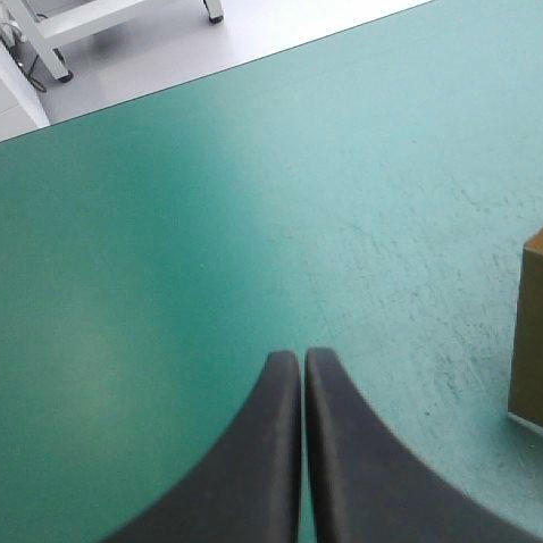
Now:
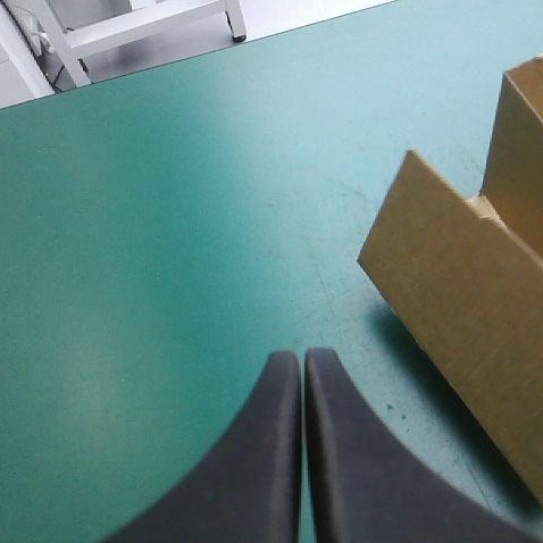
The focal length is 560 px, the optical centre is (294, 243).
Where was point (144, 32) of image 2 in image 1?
[119, 18]
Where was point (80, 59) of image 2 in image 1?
[55, 49]
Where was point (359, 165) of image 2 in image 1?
[354, 197]
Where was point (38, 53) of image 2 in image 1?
[10, 44]
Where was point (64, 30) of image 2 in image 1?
[35, 18]
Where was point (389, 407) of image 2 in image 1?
hidden
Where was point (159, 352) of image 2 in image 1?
[174, 394]
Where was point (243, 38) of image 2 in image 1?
[221, 19]
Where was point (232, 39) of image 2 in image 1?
[209, 20]
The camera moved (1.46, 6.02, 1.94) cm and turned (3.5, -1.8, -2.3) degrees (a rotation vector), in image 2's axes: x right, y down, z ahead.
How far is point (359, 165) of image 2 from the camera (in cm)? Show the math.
Match in image 1: (354, 197)
Lens distortion: small
Corrected for the turn = (354, 197) rotated by (-3.5, 1.8, 2.3) degrees = (373, 234)
Parallax in y = 234 − 165 = 69 px
Pixels from centre = 234 − 243 = -9 px
Depth = (focal length × move down − pixels from centre × move ahead) ÷ parallax = (560 × 6.02 − (-9) × 1.94) ÷ 69 = (3371.2 − (-17.46)) ÷ 69 = 3388.66 ÷ 69 = 49.1 cm
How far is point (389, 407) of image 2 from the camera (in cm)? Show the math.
Match in image 1: hidden, so can't triangulate
Depth ≈ 36.7 cm
